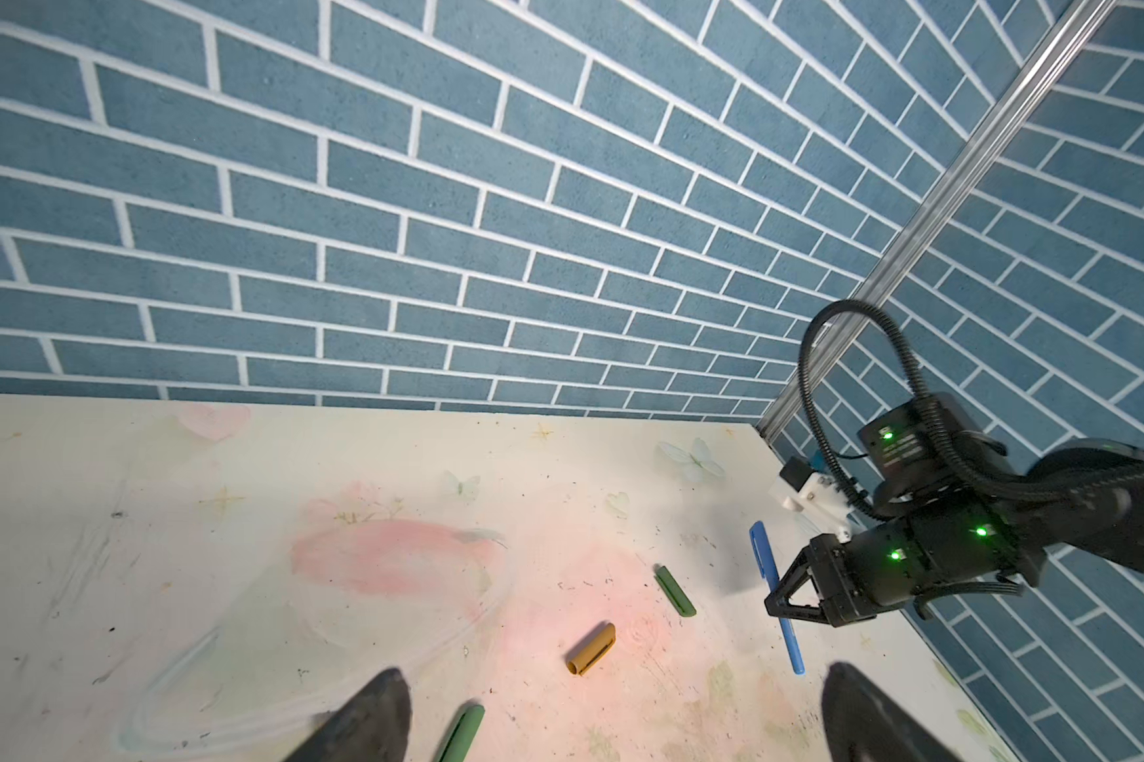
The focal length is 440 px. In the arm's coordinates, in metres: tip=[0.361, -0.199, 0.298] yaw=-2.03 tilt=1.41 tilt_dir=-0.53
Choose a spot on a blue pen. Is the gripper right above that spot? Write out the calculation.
Blue pen: at (762, 550)
Going straight down, the gripper lands: below the image
Gap right in the image ≈ 0.270 m
Gap up in the image ≈ 0.264 m
Image right, in the arm's axes = (cos(yaw), sin(yaw)) = (cos(-2.03), sin(-2.03)) = (-0.443, -0.896)
Image up, in the arm's axes = (-sin(yaw), cos(yaw)) = (0.896, -0.443)
Move = gap right * image right + gap up * image up = 0.270 * (-0.443, -0.896) + 0.264 * (0.896, -0.443) = (0.117, -0.359) m
New position = tip + move = (0.361, -0.199) + (0.117, -0.359) = (0.478, -0.558) m
Distance to move = sqrt(0.117^2 + (-0.359)^2) = 0.378 m
Lined up (within 0.02 m)? 0.378 >= 0.02, so no
